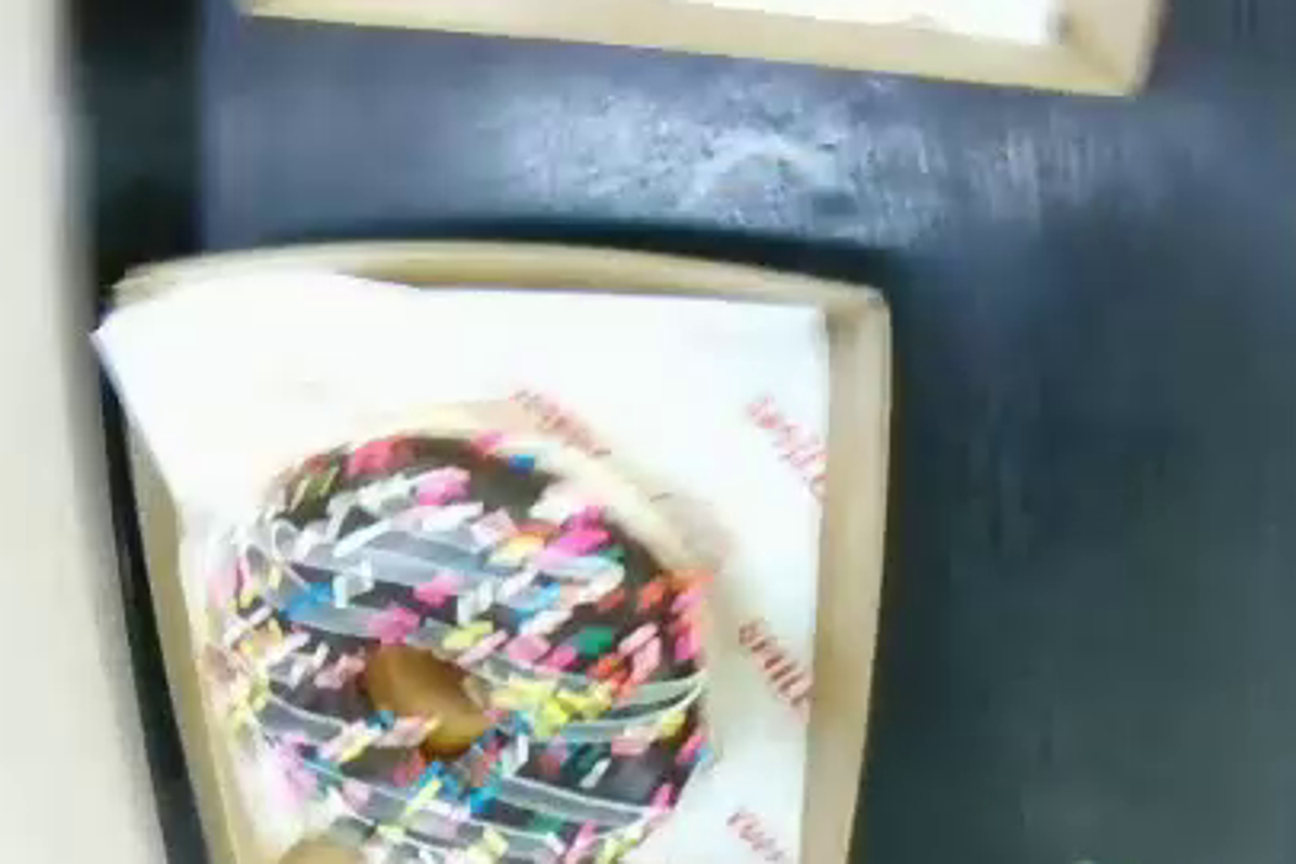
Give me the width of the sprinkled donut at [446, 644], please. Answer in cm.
~8.7 centimeters
